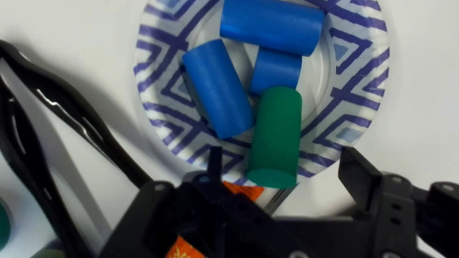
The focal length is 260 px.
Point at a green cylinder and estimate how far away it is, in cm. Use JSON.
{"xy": [275, 139], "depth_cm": 15.3}
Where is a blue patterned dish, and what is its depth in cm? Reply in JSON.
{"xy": [358, 68], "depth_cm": 16.4}
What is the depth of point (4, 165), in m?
0.205
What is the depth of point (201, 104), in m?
0.187
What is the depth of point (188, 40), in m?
0.177
